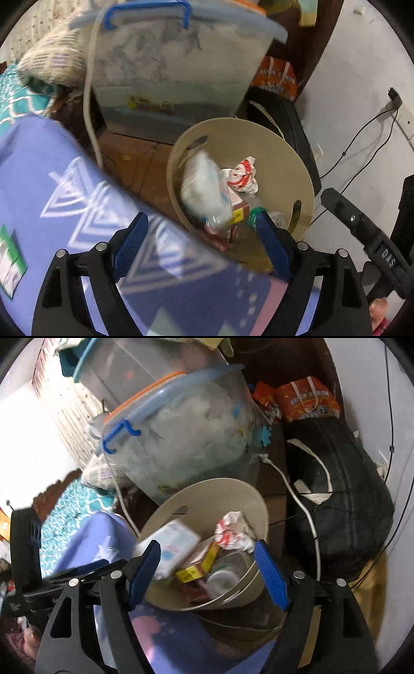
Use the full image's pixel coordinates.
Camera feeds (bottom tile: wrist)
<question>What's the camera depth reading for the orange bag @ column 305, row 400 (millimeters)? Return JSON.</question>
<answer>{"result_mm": 615}</answer>
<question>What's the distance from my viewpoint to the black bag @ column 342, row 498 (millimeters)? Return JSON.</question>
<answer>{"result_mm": 315}</answer>
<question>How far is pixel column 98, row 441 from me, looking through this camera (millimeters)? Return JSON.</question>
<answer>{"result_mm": 409}</answer>
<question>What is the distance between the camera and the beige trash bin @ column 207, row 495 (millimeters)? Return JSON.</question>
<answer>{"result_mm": 295}</answer>
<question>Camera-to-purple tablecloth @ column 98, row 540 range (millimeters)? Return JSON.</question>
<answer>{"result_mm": 354}</answer>
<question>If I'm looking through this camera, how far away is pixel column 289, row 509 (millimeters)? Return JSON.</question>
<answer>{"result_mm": 415}</answer>
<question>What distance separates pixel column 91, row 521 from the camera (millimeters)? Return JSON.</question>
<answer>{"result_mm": 464}</answer>
